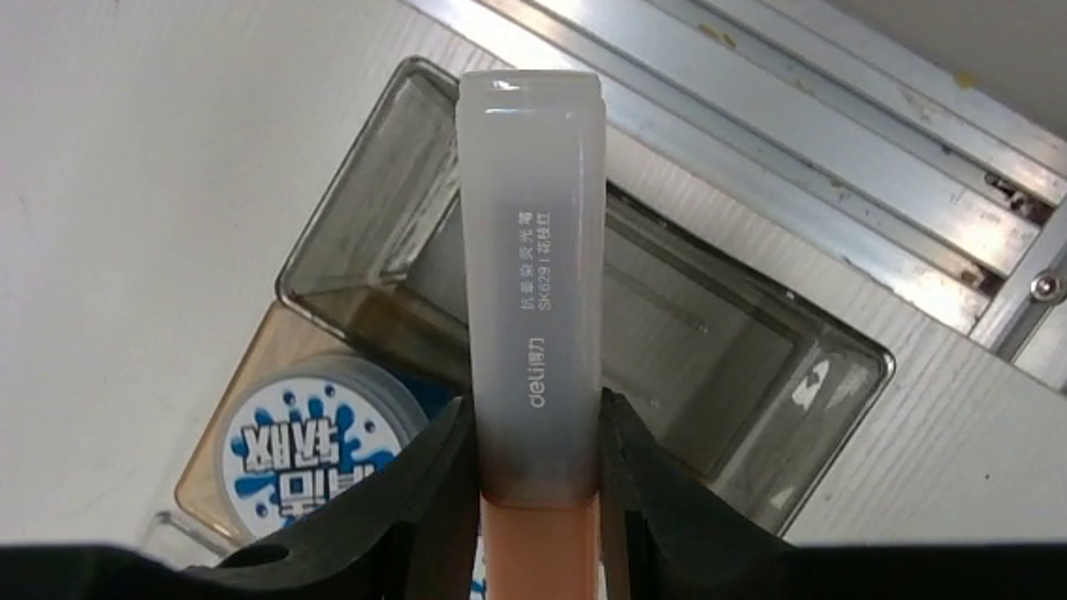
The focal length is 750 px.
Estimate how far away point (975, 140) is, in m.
0.269
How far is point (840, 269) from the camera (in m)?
0.263
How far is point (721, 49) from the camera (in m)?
0.272
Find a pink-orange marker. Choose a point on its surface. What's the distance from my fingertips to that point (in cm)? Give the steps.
Where the fingertips would meet: pixel (542, 412), depth ≈ 14.9 cm
Pink-orange marker: pixel (533, 126), depth ≈ 11.1 cm
Ahead = object depth - fingertip depth = 11.1 - 14.9 = -3.8 cm
Right of the fingertips ≈ 0.0 cm
Down from the fingertips ≈ -4.7 cm
Total distance = √(ahead² + right² + down²) = √((-3.8)² + 0.0² + (-4.7)²) = 6.0 cm
